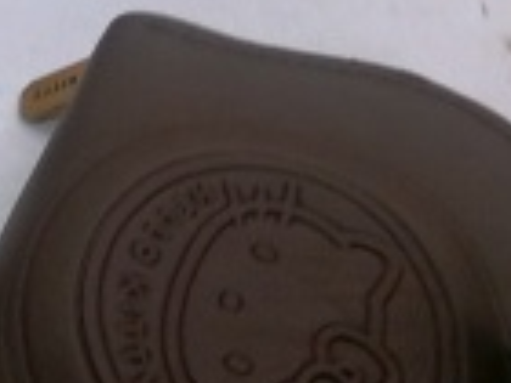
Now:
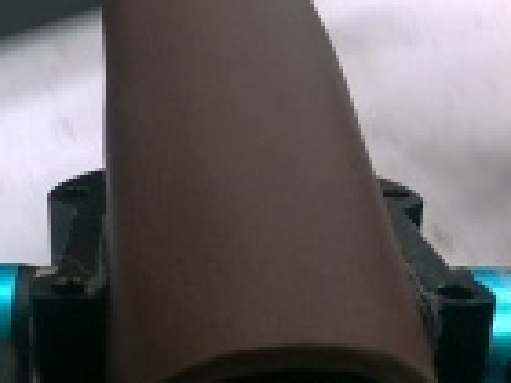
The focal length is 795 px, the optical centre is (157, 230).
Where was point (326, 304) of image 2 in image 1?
moved
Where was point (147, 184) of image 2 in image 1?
moved
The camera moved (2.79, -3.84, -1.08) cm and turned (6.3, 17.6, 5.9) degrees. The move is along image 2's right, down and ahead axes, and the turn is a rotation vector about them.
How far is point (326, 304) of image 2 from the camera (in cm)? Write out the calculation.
Same point in image 1: it moved, so can't triangulate
Estimated depth ≈ 7.1 cm
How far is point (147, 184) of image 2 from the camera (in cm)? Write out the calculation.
Same point in image 1: it moved, so can't triangulate
Estimated depth ≈ 8.7 cm
